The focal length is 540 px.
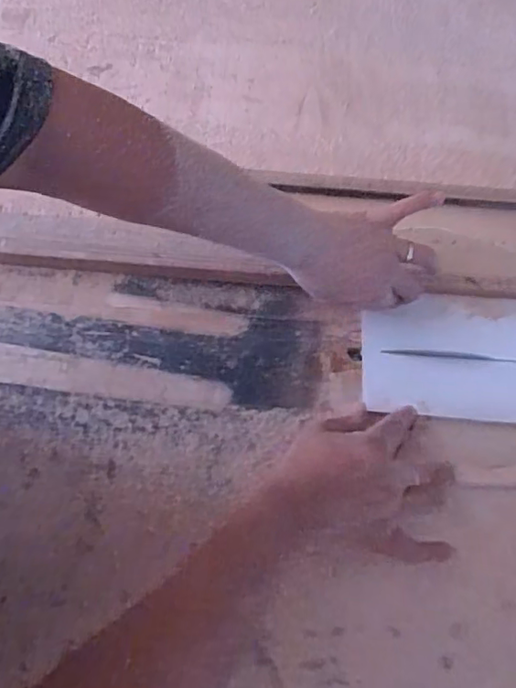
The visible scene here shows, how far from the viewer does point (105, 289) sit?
22.99 inches

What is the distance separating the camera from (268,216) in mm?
431

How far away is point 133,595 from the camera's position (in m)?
0.54

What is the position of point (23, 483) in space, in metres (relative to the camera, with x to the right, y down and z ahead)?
(-0.211, 0.106, 0.548)

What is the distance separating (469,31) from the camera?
67.8cm

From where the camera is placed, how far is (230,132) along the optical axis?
613 millimetres

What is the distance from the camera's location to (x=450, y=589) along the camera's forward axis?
0.55 metres

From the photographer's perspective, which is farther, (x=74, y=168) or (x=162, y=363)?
(x=162, y=363)

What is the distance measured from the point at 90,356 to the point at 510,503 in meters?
0.42

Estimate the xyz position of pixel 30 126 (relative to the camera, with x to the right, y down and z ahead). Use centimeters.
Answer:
(-13.3, -13.0, 29.3)

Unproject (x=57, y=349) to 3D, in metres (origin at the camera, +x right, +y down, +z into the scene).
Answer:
(-0.202, -0.009, 0.570)

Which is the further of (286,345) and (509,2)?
(509,2)

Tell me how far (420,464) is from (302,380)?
0.13 meters

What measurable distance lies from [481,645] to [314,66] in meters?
0.64

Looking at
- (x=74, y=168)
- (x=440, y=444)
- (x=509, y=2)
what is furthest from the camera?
(x=509, y=2)

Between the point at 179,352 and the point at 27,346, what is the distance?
0.15 m

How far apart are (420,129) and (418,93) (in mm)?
61

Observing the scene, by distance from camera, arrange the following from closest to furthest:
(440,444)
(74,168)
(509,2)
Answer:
1. (74,168)
2. (440,444)
3. (509,2)

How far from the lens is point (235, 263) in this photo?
55.5 centimetres

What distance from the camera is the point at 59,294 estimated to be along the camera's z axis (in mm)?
581

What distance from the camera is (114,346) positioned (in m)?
0.57

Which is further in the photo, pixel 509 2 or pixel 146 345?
pixel 509 2

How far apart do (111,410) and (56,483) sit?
7.4 centimetres
